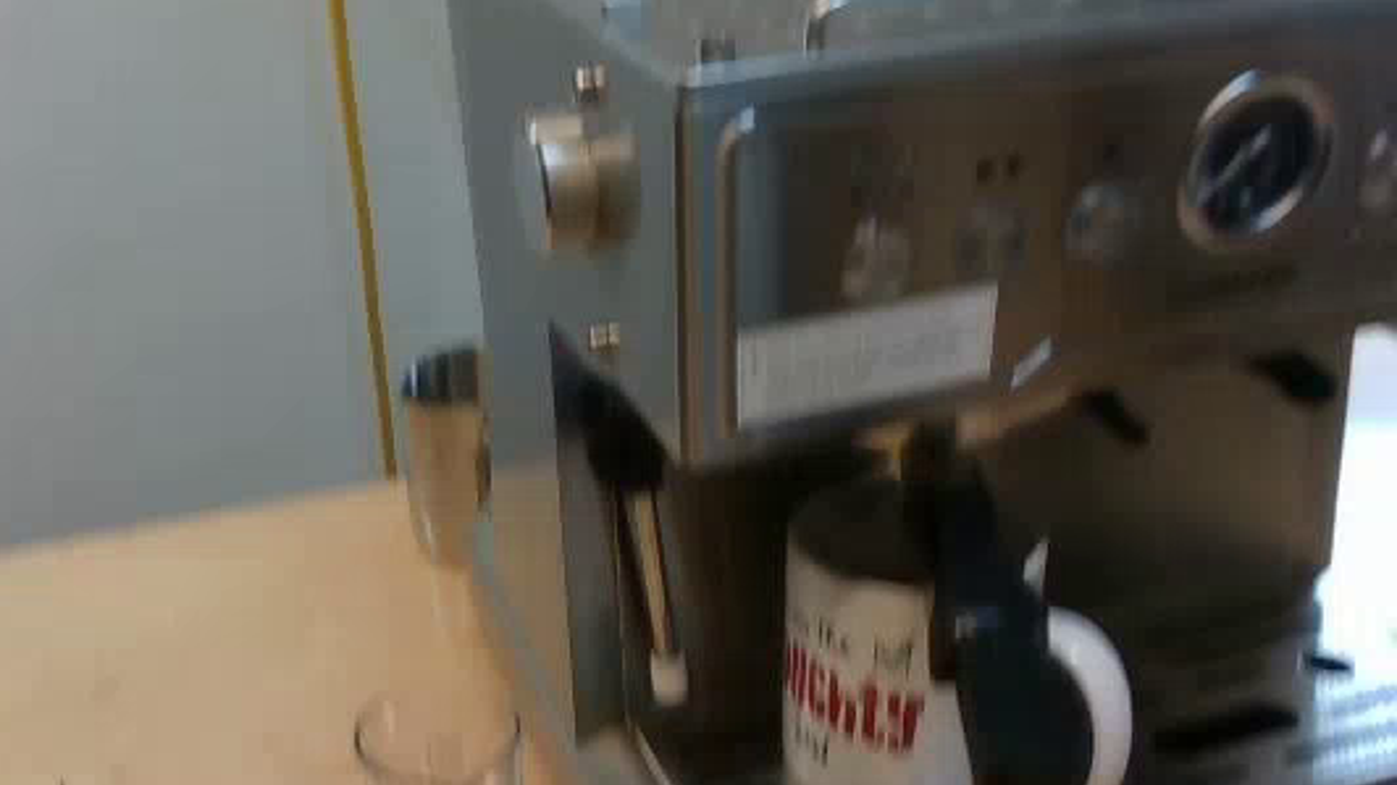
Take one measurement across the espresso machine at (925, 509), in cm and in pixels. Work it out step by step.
Real size: about 32.8 cm
Edges: (492, 509), (1332, 509)
Apparent size = 1332 - 492 = 840 px
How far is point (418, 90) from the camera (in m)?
1.118
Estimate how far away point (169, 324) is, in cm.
114.6
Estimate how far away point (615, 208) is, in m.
0.407
